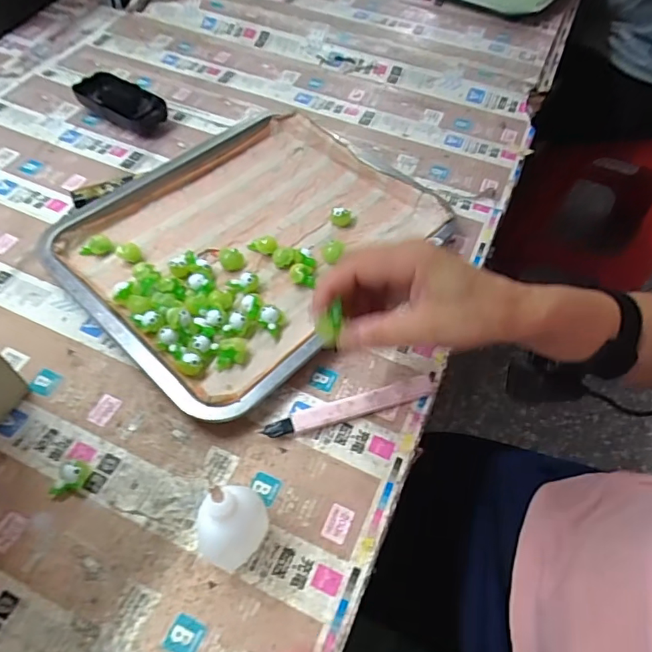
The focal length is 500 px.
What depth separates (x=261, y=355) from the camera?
40.7 centimetres

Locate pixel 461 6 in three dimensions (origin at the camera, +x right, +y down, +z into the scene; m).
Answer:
(0.164, -0.388, 0.612)

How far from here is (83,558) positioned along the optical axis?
0.317m

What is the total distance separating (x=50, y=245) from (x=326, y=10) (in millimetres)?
445

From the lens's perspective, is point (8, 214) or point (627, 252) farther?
point (627, 252)

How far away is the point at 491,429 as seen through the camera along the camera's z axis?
1.105 meters

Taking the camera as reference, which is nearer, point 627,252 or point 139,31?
point 139,31

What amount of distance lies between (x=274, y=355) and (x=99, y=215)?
225 mm

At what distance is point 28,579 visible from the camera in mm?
310

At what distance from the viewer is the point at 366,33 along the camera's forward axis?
60.3 centimetres

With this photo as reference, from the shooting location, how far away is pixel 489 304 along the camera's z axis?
305 mm

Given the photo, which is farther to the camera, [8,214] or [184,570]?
[8,214]

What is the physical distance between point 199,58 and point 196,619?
0.605m

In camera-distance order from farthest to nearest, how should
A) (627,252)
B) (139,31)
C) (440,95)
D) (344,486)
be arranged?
(627,252), (139,31), (440,95), (344,486)

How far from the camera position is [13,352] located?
1.314ft

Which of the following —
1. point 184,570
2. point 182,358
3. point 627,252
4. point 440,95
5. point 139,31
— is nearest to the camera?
point 184,570

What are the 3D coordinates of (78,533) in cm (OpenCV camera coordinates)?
(-16.0, 13.4, 32.6)

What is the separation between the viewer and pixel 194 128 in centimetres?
56.0

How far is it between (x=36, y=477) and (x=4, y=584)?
0.217 feet

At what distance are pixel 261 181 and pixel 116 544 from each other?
354 mm

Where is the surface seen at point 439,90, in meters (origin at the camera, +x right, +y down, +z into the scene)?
(0.131, -0.273, 0.586)

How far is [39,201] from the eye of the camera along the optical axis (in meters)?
0.494

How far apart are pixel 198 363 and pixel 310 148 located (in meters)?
0.275
